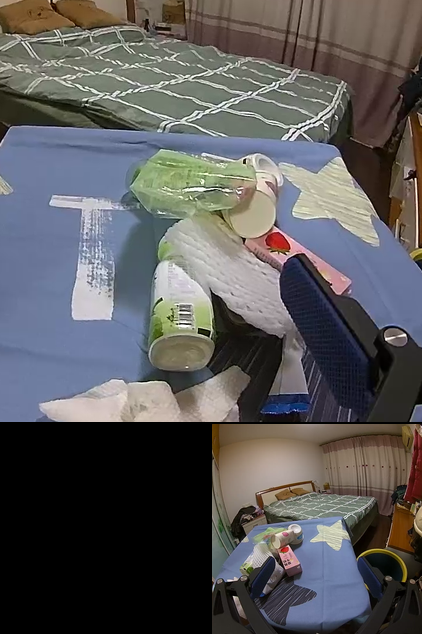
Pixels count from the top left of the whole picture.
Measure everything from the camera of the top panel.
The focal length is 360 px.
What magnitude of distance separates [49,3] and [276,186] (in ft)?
8.258

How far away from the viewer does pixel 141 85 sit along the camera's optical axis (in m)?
1.528

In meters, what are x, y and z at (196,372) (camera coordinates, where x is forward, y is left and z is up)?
(0.295, 0.006, -0.142)

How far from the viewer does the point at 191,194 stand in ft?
1.198

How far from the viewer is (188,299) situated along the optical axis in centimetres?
29.5

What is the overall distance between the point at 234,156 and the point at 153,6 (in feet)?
10.938

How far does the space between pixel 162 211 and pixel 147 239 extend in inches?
3.29

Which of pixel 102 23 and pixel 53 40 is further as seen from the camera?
pixel 102 23

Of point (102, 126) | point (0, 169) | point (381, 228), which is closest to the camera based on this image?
point (0, 169)

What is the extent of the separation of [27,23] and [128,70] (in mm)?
911

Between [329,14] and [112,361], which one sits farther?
[329,14]

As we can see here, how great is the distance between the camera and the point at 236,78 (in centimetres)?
190.0

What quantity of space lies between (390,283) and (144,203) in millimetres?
337

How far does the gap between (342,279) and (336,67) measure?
303.4cm

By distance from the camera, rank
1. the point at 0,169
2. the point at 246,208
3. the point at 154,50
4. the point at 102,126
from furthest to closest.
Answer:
the point at 154,50, the point at 102,126, the point at 0,169, the point at 246,208

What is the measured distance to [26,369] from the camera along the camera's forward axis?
25.5 centimetres

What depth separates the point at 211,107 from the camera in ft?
4.605

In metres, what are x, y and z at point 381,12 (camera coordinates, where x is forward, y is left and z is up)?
(2.532, -1.587, 1.599)

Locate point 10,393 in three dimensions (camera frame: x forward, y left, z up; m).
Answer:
(0.231, 0.149, -0.155)

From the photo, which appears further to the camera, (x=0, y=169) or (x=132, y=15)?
(x=132, y=15)

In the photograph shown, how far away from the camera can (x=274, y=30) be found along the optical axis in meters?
3.056

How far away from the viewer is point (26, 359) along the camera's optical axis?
0.858 feet

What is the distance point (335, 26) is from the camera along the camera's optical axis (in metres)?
2.780
